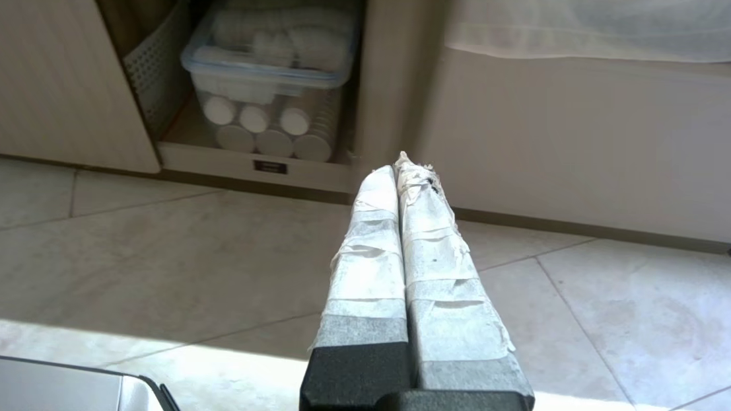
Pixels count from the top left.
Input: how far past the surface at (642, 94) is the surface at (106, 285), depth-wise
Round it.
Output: 5 in.
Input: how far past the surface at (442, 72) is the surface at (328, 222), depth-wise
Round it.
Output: 10 in.
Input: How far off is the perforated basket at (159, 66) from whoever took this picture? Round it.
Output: 35 in.
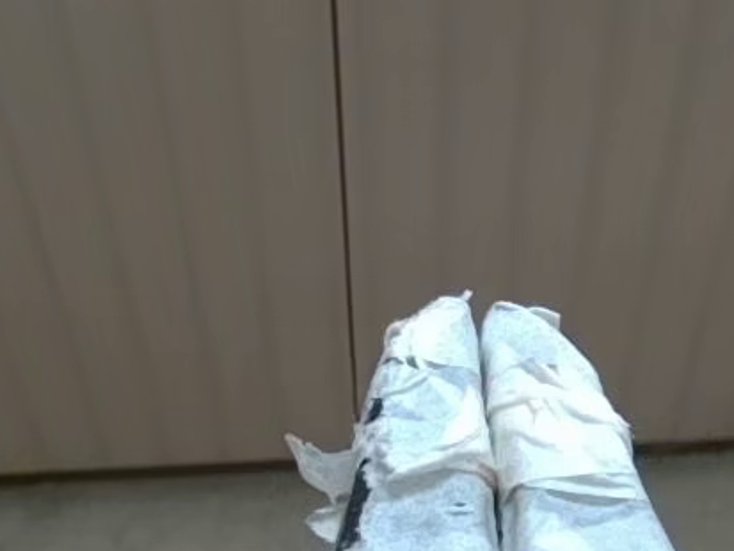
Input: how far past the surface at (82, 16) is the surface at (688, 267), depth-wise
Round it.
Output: 6 in.
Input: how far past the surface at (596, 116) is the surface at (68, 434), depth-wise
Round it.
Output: 7 in.
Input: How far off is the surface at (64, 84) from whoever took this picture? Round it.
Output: 26 in.
